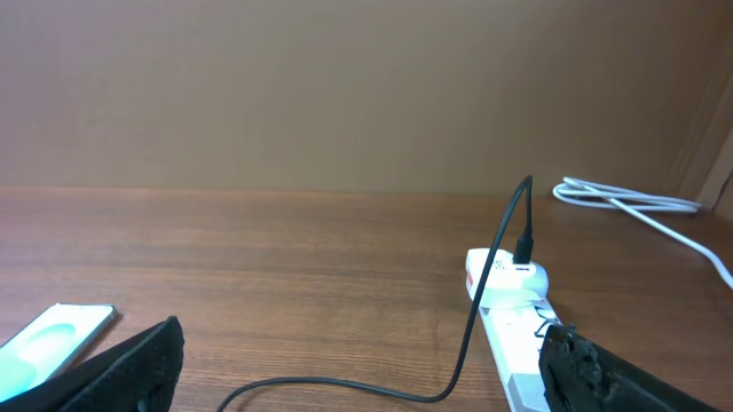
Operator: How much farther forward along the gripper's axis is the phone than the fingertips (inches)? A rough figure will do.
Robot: 6
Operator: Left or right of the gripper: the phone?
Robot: left
